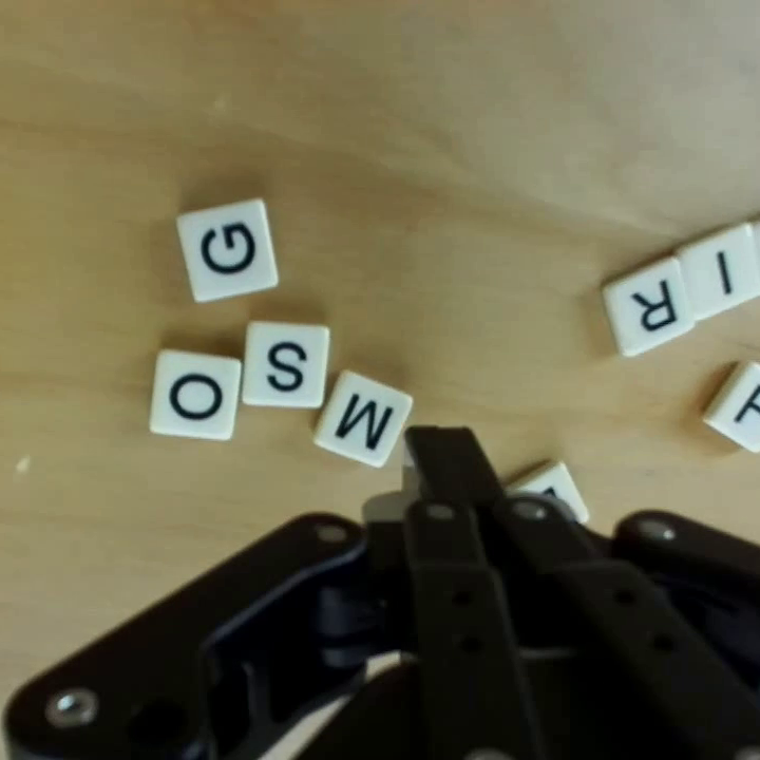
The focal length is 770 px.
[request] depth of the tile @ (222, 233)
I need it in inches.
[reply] 6.4 in
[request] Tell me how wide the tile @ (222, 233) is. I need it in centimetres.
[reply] 1.9 cm
